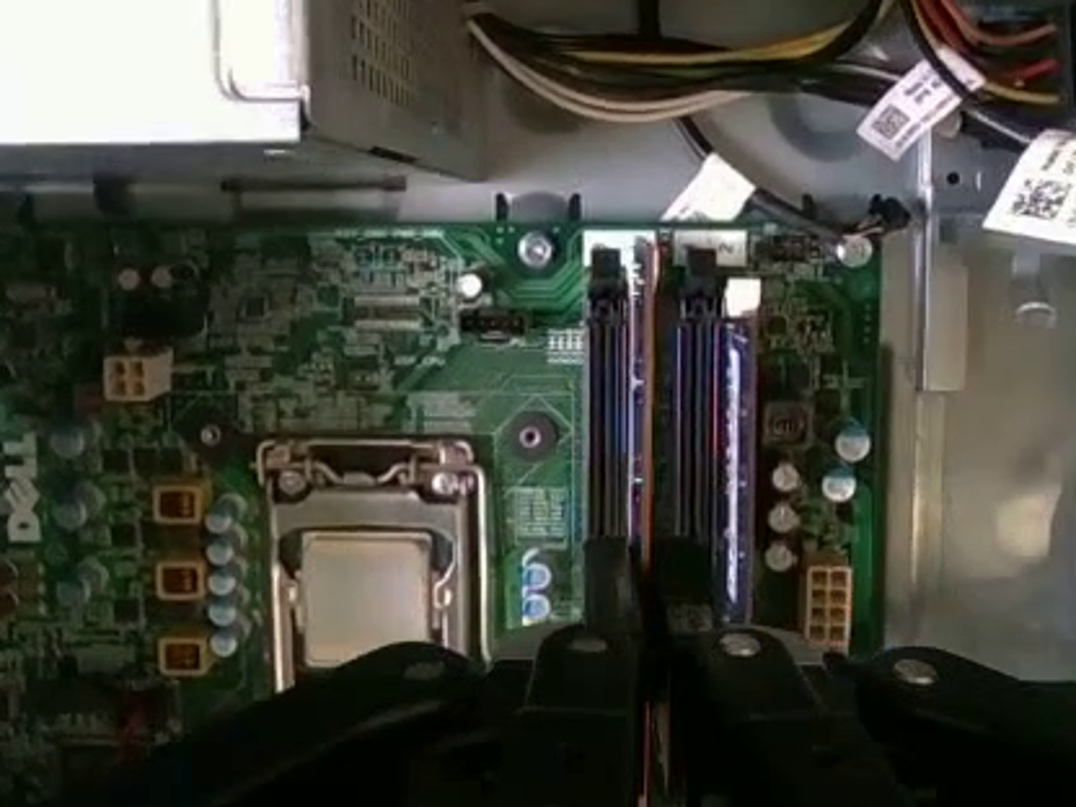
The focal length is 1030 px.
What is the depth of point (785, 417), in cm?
22.9
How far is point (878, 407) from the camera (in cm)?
23.6
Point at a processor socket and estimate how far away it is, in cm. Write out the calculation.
Pixel: (376, 518)
Opposite edges: (278, 563), (484, 545)
Size in pixels = √((484 - 278)² + (563 - 545)²) = 207 px
Physical size ≈ 4.8 cm
Distance from the camera = focal length × physical size / size in pixels = 1030 × 4.8 / 207 = 23.9 cm
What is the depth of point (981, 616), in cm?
25.6
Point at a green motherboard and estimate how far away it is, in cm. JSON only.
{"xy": [94, 409], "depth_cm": 23.9}
